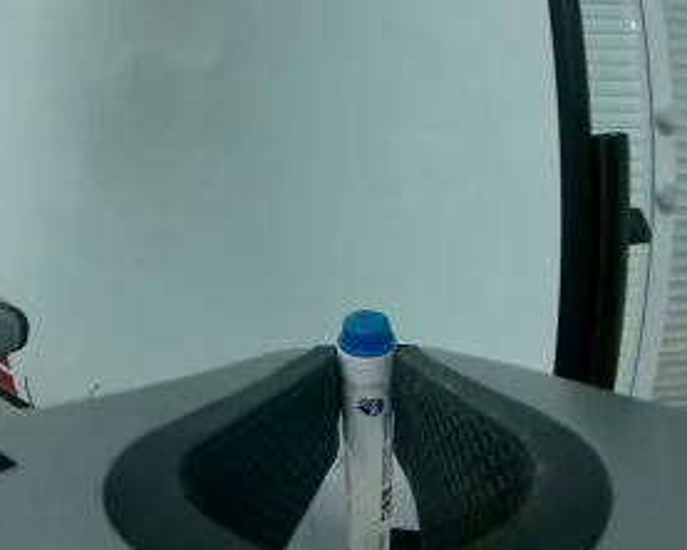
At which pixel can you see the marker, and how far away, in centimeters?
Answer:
(363, 447), 12.7 cm
